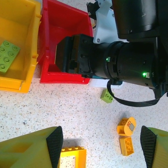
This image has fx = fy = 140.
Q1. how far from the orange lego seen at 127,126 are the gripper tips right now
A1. 33.3 centimeters

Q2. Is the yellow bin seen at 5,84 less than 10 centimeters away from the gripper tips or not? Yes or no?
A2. No

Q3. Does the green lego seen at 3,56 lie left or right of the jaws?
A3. Left

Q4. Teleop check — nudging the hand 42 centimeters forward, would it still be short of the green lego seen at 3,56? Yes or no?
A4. No

